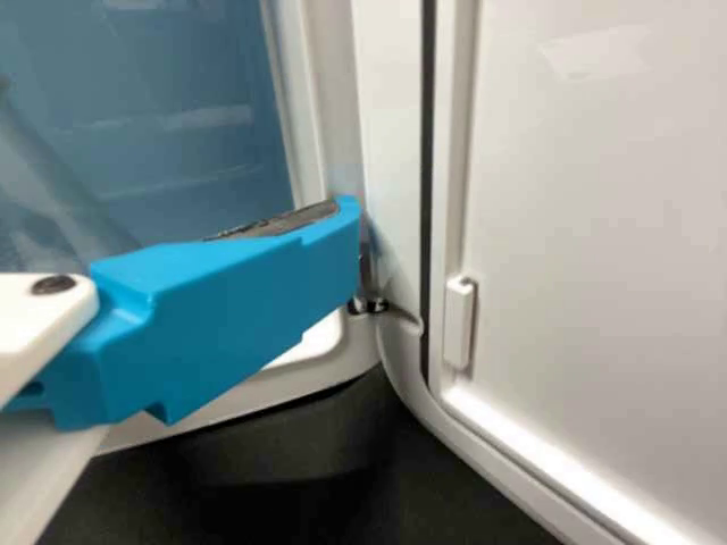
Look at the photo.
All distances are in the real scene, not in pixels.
As the crow flies, pixel (604, 207) to pixel (298, 419) is 16.1 cm.
A string stretched from pixel (428, 459) to pixel (574, 345) would measure 8.9 cm.
Pixel (298, 419) appears at a camera distance of 22.5 cm.
Pixel (428, 459) is more remote from the camera than pixel (431, 181) by 5.5 cm.
Pixel (431, 181) lies at a distance from pixel (332, 446) of about 12.4 cm.
The depth of pixel (604, 207) is 11.5 cm.
The depth offset of pixel (332, 446) relative to pixel (661, 151) is 10.9 cm.
The camera is separated from pixel (574, 345) by 13.7 cm.
